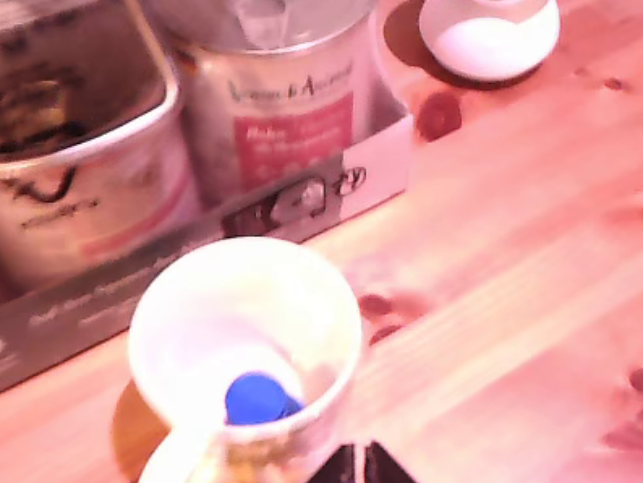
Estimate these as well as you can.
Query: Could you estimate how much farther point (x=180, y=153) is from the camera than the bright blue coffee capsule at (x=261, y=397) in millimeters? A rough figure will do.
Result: 45 millimeters.
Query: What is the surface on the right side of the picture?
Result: It is a wooden tabletop with visible grain and knots.
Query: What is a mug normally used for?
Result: It is normally used for drinking hot beverages such as coffee or tea.
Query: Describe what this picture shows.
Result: A white mug with a small blue object inside stands on a wooden table, next to a cardboard tray of metal tins and another white item, with dark gripper tips at the bottom edge.
